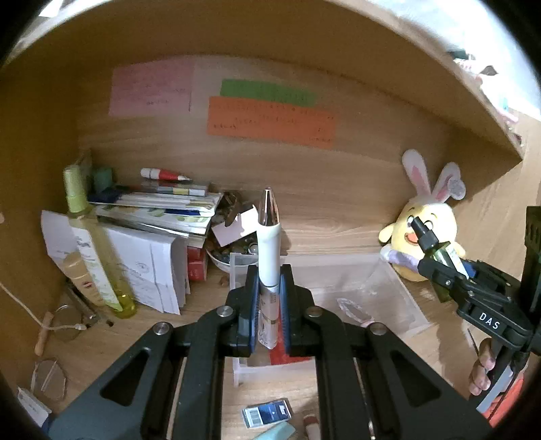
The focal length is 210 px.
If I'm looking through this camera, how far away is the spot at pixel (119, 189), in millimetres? 254 millimetres, roughly.
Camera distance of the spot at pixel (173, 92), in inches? The depth is 9.7 inches.
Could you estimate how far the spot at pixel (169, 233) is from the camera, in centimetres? Estimated at 21.1 centimetres.
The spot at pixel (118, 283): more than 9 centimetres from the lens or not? yes
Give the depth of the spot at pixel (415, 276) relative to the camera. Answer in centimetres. Approximately 33.0 centimetres.
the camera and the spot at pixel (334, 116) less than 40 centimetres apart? yes
